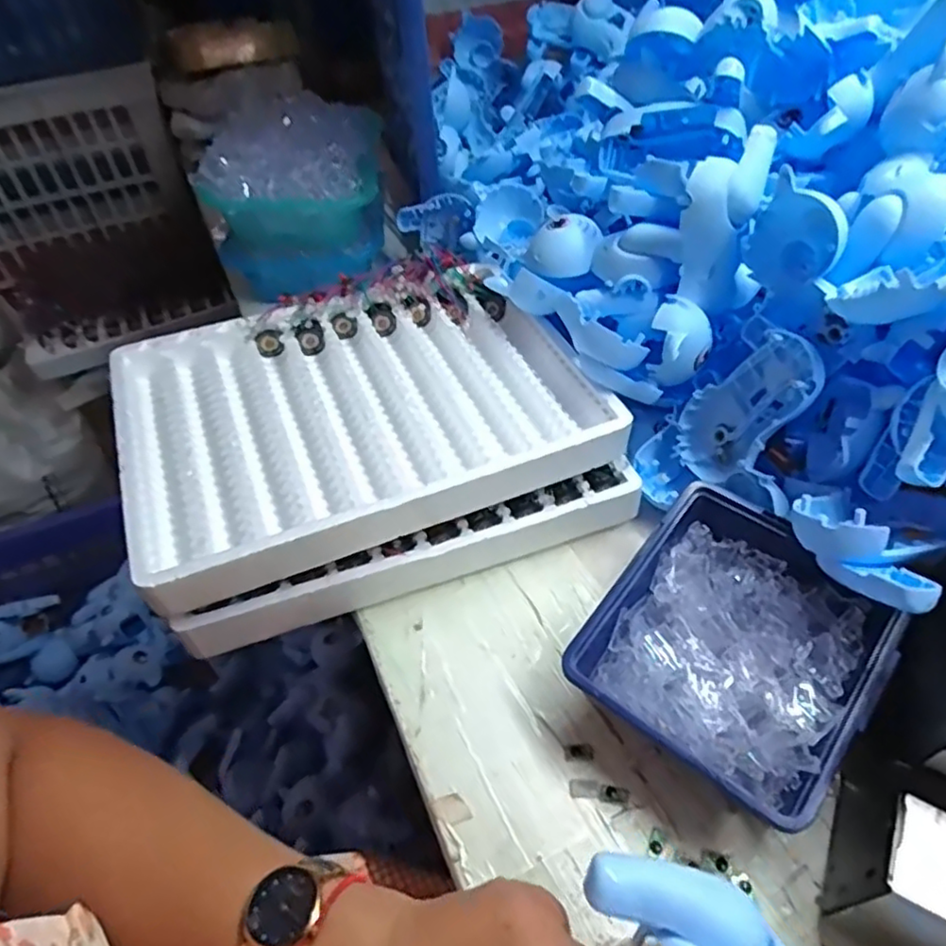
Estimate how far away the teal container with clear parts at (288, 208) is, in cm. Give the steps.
Endpoints: (289, 94), (289, 295)
Real size: about 23.0 cm
Size in the image = 295 - 94 = 201 px
Focal length: about 650 px
Distance = focal length * real size / size in the image = 650 * 23.0 / 201 = 74.4 cm
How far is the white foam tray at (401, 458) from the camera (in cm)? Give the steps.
Endpoints: (131, 571), (621, 401)
Real size: about 40.3 cm
Size in the image = sqrt((621 - 131)^2 + (571 - 401)^2) = 519 px
Distance = focal length * real size / size in the image = 650 * 40.3 / 519 = 50.5 cm
